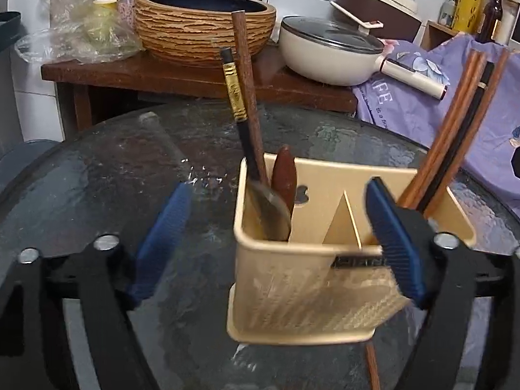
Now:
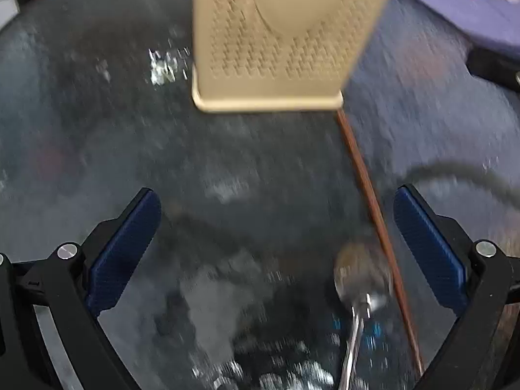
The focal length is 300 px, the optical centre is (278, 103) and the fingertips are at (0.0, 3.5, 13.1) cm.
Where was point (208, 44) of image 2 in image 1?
[248, 312]
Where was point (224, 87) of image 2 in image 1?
[258, 331]
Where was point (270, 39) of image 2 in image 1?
[310, 312]
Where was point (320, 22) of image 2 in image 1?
[364, 301]
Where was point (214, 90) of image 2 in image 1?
[248, 331]
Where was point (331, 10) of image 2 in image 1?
[377, 295]
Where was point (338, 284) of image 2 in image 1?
out of view
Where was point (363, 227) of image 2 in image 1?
out of view
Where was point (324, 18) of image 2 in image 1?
[369, 300]
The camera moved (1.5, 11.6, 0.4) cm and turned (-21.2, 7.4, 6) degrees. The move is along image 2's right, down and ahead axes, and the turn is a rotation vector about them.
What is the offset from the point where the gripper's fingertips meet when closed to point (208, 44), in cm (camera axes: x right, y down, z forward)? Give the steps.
Match in image 1: (248, 312)
Lens distortion: too large to triangulate
Depth: about 20.0 cm
Right of the camera = (x - centre x) * depth / focal length = (208 - 278) * 20.0 / 300 = -4.7 cm
Down from the camera = (y - centre y) * depth / focal length = (44 - 103) * 20.0 / 300 = -3.9 cm
From the fingertips = (right, down, depth) - fingertips = (-4.7, -3.9, 20.0) - (0.0, 3.5, 13.1) = (-4.7, -7.4, 6.9) cm
Is that point where the fingertips would close? no
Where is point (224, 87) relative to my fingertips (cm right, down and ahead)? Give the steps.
Match in image 1: (258, 331)
Lens distortion: too large to triangulate
Depth: about 23.4 cm
Right of the camera = (x - centre x) * depth / focal length = (224 - 278) * 23.4 / 300 = -4.2 cm
Down from the camera = (y - centre y) * depth / focal length = (87 - 103) * 23.4 / 300 = -1.2 cm
From the fingertips = (right, down, depth) - fingertips = (-4.2, -1.2, 23.4) - (0.0, 3.5, 13.1) = (-4.2, -4.7, 10.3) cm
Is that point where the fingertips would close? no
